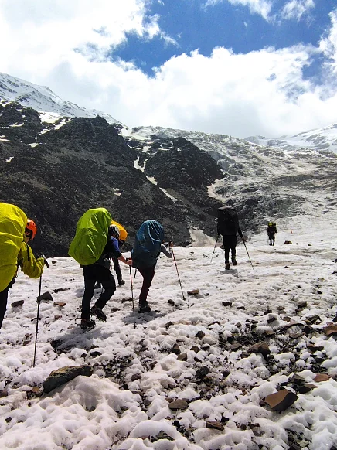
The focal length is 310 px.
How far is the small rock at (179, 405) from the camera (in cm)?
461.3
